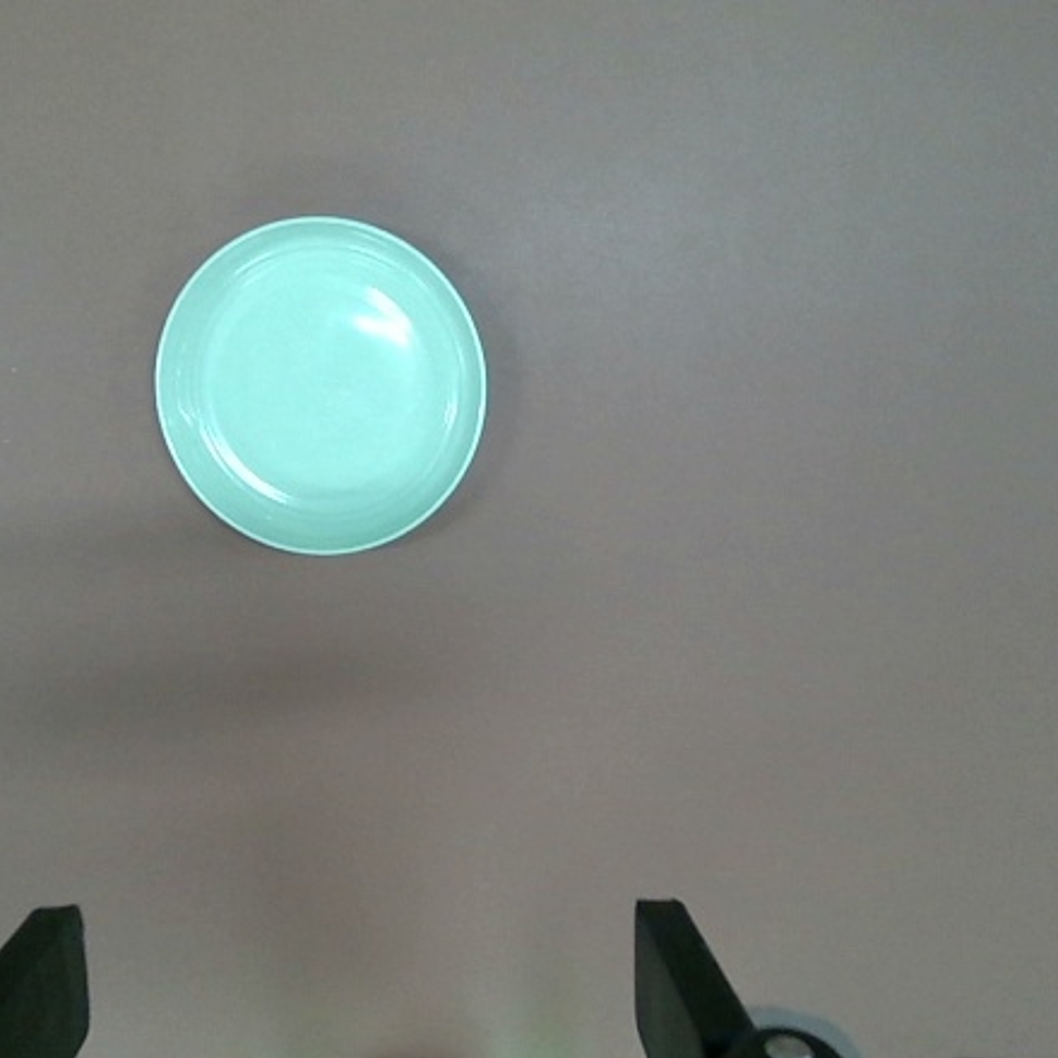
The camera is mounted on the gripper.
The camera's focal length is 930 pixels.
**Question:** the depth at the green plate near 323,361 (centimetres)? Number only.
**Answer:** 57.3

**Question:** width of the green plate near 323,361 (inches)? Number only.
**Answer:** 7.7

